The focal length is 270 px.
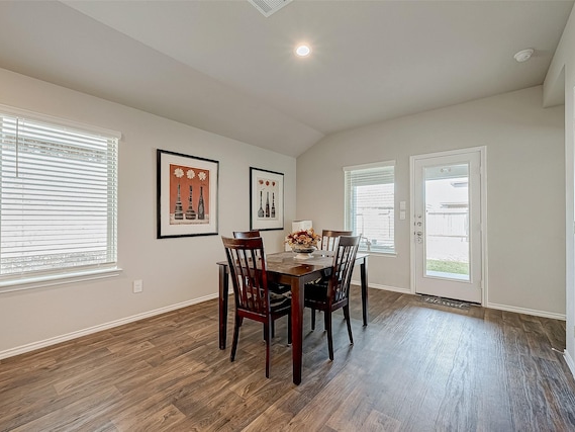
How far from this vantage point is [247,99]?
3451 millimetres

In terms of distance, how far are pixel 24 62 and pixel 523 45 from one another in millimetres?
4260

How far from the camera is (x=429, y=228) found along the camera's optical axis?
3.91 meters

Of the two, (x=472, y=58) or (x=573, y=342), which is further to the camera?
(x=472, y=58)

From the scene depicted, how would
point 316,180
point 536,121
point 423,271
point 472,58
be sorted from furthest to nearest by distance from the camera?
point 316,180, point 423,271, point 536,121, point 472,58

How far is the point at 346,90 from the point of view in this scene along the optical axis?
328cm

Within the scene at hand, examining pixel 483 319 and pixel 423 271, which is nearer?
pixel 483 319

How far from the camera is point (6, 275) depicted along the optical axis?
2.30m

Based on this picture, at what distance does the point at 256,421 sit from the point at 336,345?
110 cm

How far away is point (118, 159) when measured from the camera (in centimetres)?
297

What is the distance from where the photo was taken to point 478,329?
2.81 metres

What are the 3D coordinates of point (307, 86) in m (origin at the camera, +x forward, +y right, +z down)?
(3.17, 0.24, -1.50)

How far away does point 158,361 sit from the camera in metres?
2.21

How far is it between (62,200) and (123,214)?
1.78 feet

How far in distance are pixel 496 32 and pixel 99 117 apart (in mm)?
3761

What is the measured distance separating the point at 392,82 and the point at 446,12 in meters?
1.07

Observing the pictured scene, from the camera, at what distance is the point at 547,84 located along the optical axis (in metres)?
2.86

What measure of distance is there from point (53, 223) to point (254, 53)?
244cm

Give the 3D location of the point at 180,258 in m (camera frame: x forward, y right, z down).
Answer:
(3.54, -1.38, 0.55)

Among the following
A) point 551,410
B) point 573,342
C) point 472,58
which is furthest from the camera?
point 472,58

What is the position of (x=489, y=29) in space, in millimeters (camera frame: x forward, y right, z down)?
(2223, 1655, -1521)

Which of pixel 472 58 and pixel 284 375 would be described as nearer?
pixel 284 375

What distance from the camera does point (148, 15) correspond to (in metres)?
2.01
